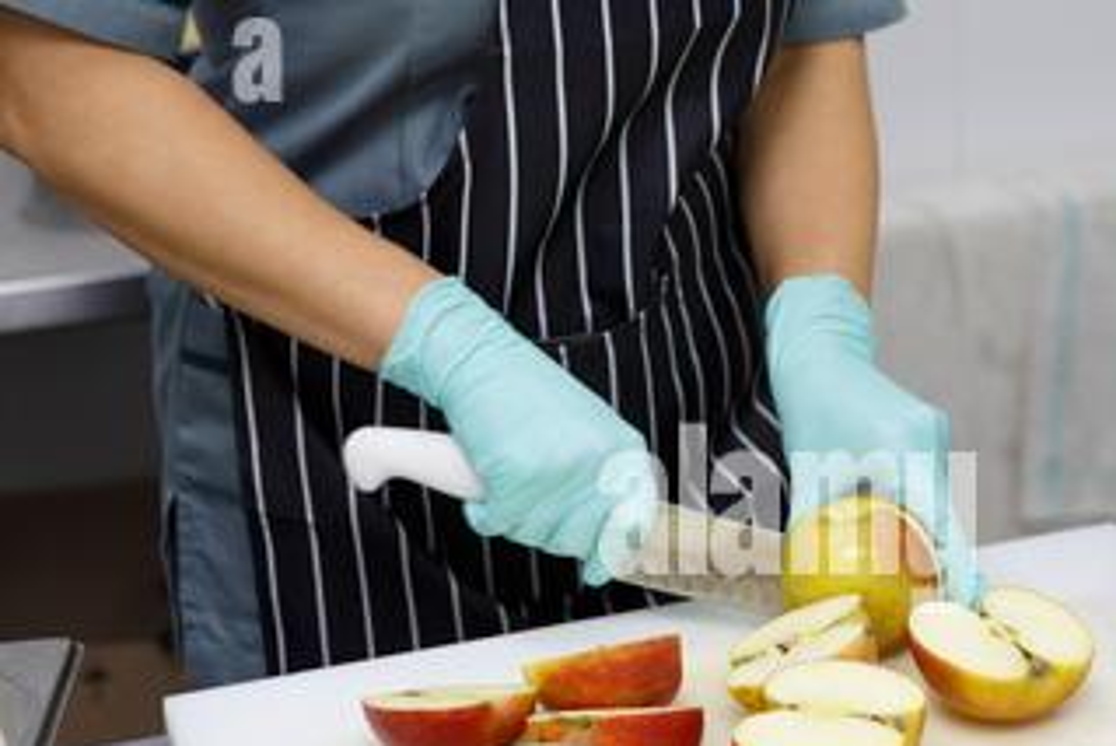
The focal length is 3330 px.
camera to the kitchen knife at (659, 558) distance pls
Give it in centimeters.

Maybe 143.9 centimeters.

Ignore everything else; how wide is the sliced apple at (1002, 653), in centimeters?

Approximately 7.1 centimeters.

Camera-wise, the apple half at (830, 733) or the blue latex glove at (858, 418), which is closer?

The apple half, I think.

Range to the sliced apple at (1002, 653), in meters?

1.354 meters or so.

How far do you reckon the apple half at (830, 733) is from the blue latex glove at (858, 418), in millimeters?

Roughly 253 millimeters in a straight line.

